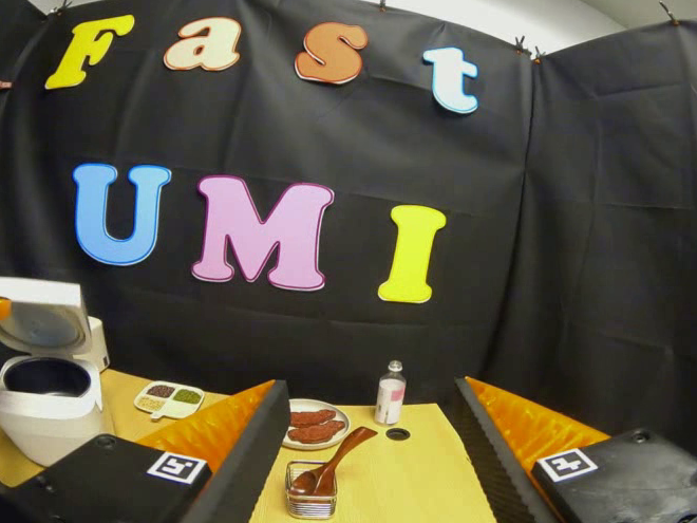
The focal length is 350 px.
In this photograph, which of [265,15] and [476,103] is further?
[476,103]

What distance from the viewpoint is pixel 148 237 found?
2.556 ft

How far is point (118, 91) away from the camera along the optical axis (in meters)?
0.68

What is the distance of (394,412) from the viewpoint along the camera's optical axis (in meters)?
0.69

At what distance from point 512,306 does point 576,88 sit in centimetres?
88.0

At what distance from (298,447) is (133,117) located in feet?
3.30

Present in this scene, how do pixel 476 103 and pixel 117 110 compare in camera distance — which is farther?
pixel 476 103

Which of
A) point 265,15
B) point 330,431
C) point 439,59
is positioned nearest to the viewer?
point 330,431

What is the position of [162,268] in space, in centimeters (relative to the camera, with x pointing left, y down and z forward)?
(49.4, 3.1, 80.0)

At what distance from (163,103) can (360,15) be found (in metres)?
0.69

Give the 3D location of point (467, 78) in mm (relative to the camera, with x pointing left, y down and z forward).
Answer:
(-386, -680, 915)

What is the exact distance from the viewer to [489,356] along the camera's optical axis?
101.4 centimetres

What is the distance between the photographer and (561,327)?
0.81 meters

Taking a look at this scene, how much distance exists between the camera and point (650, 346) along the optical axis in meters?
0.54

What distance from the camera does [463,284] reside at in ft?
3.14

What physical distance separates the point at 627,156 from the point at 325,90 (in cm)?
88.6

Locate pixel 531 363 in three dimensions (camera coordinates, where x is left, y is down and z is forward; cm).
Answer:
(-54.5, 36.6, 87.8)

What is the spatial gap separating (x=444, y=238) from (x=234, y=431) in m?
0.90

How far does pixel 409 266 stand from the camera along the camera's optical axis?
3.016ft

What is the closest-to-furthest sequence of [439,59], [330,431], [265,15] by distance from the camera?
1. [330,431]
2. [265,15]
3. [439,59]

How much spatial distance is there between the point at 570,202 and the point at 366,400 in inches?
35.72

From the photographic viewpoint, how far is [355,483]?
1.598 feet

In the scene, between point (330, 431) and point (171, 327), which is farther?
point (171, 327)
